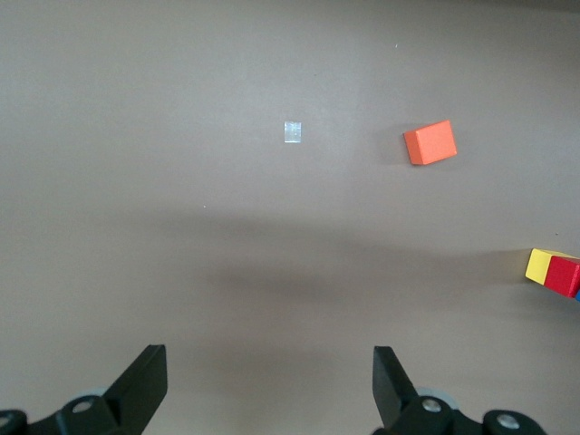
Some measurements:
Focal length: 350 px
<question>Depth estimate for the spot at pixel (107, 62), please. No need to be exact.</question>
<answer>Approx. 49 cm</answer>
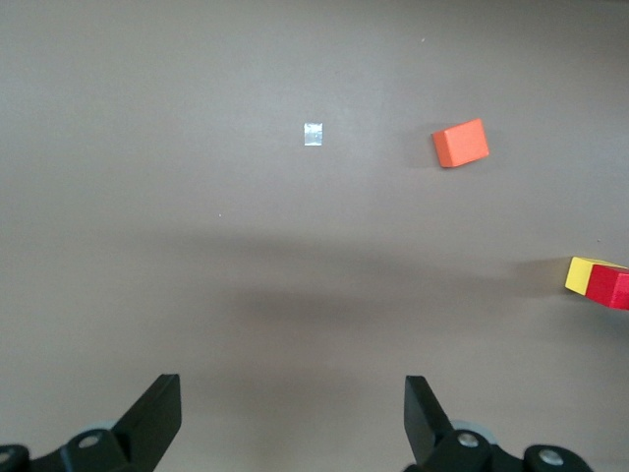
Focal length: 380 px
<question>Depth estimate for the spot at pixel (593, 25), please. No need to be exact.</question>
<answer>Approx. 51 cm</answer>
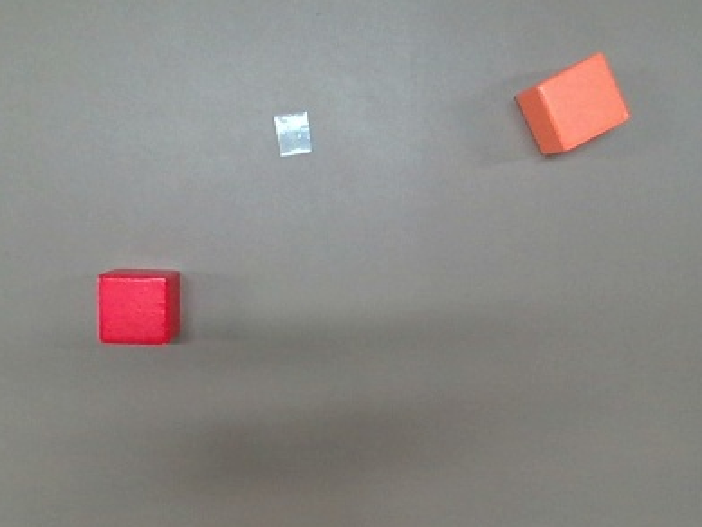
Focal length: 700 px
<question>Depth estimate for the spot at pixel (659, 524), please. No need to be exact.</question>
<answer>Approx. 57 cm</answer>
